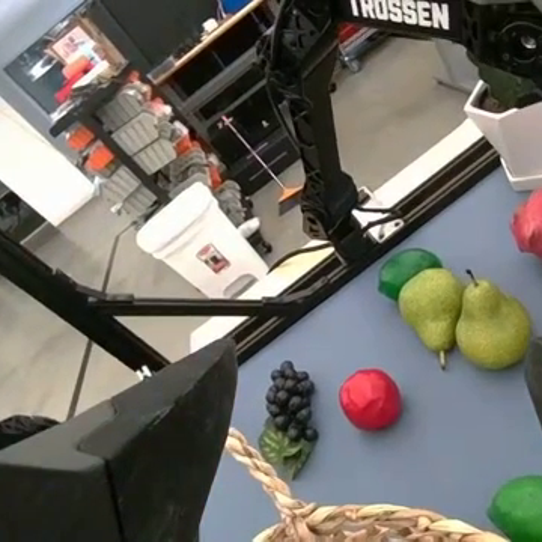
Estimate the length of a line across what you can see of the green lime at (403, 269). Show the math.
Actual size ≈ 8.2 cm
Endpoints: (378, 289), (429, 251)
Size in pixels = √((429 - 378)² + (289 - 251)²) = 64 px
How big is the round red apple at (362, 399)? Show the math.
Actual size ≈ 6.7 cm
Endpoints: (339, 399), (401, 399)
Size in pixels = 401 - 339 = 62 px
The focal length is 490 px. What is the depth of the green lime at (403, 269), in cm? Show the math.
Depth = focal length · actual size / size in pixels = 490 · 8.2 / 64 = 62.8 cm
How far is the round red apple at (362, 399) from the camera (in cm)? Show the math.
Depth = focal length · actual size / size in pixels = 490 · 6.7 / 62 = 53.0 cm
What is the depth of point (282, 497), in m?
0.277
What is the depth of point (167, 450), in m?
0.073
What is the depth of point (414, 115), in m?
3.065
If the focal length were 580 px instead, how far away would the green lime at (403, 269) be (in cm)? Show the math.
Depth = focal length · actual size / size in pixels = 580 · 8.2 / 64 = 74.3 cm
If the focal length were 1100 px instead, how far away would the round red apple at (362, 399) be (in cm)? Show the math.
Depth = focal length · actual size / size in pixels = 1100 · 6.7 / 62 = 118.9 cm
